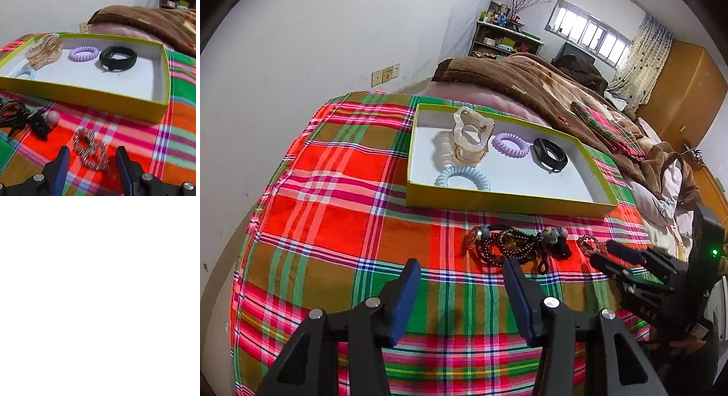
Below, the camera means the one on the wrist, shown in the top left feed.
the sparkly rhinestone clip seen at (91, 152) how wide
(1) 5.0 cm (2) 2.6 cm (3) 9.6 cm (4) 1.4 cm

(2) 2.6 cm

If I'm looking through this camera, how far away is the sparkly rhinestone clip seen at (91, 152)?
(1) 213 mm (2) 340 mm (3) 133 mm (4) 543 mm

(3) 133 mm

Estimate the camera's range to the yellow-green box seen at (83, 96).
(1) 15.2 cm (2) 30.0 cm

(1) 15.2 cm

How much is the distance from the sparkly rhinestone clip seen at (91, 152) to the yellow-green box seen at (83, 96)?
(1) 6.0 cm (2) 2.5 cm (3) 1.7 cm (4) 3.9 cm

(1) 6.0 cm

